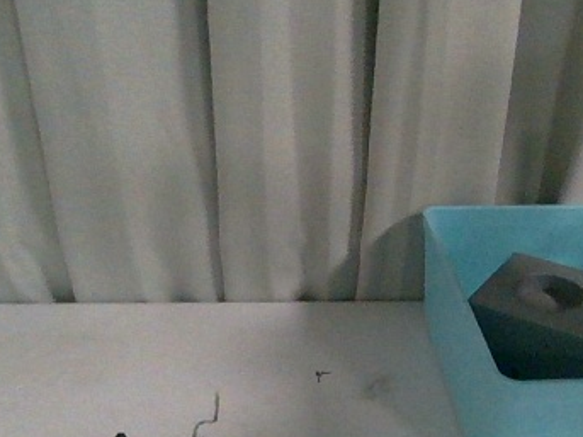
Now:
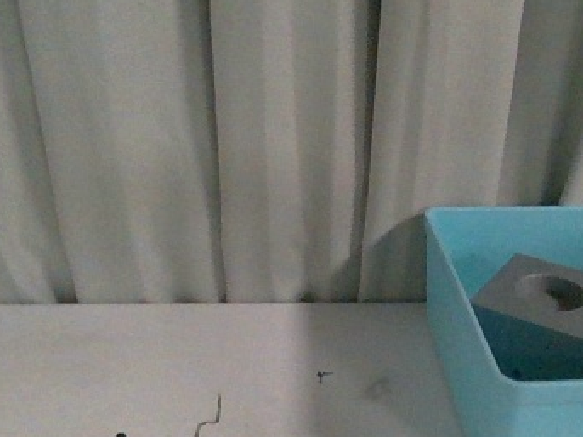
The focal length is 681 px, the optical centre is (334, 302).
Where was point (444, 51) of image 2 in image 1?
[442, 50]
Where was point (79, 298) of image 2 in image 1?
[76, 297]
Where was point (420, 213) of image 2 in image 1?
[418, 212]
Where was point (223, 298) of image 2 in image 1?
[221, 297]
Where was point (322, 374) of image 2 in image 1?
[320, 374]
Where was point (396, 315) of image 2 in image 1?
[395, 314]
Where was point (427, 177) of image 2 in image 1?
[425, 176]
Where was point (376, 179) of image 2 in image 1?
[374, 178]
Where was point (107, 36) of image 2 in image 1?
[105, 35]
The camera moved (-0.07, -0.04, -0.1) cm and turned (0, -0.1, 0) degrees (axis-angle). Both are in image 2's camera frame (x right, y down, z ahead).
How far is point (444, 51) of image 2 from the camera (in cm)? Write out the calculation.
Match in image 1: (442, 50)
Lens distortion: small
Without the rotation = (442, 50) rotated by (0, 0.1, 0) degrees = (443, 50)
Shift in x = 443 - 444 = -1 px, too small to triangulate
Depth: about 49.1 cm
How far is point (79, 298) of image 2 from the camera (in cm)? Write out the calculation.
Match in image 1: (76, 297)
Lens distortion: small
Without the rotation = (76, 297) rotated by (0, 0.1, 0) degrees = (77, 297)
Shift in x = 77 - 79 = -2 px, too small to triangulate
Depth: about 61.7 cm
